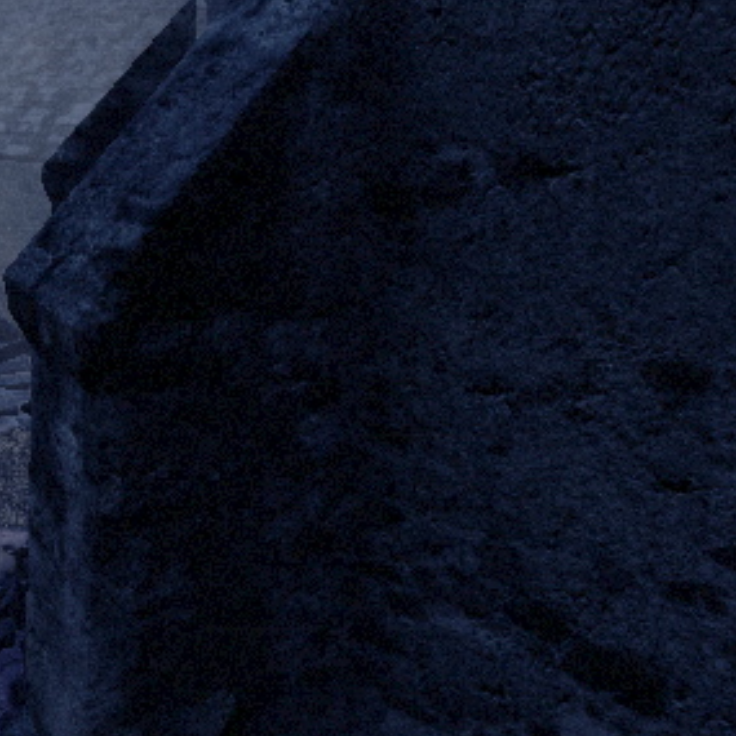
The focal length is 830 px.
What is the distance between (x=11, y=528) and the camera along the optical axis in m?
7.61

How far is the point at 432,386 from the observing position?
2.89 m

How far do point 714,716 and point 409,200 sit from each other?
1.79 meters

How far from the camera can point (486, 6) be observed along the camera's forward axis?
8.06 ft

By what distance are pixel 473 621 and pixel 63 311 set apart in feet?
5.89

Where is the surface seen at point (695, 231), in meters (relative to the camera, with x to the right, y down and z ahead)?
(0.86, -0.39, 2.45)

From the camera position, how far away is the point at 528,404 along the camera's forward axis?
2.78 m

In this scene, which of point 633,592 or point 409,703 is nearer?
point 633,592

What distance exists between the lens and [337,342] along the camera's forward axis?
2.85 meters

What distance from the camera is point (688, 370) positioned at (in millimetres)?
2575

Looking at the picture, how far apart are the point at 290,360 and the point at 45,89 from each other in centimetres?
1831

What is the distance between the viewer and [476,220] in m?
2.66

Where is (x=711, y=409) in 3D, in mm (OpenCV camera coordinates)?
(920, 93, 2586)

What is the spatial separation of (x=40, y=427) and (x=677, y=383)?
6.49ft

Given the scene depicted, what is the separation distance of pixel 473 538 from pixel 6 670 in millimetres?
4458

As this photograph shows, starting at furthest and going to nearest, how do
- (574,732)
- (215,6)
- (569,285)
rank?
(215,6) → (574,732) → (569,285)

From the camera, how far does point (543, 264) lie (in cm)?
263

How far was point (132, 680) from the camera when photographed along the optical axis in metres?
2.68

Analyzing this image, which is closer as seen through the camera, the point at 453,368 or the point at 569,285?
the point at 569,285

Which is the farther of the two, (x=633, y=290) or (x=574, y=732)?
(x=574, y=732)

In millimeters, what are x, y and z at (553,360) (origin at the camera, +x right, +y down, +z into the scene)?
(538, -41, 2709)

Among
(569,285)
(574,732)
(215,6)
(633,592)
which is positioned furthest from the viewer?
(215,6)

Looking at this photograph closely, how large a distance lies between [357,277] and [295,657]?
141cm
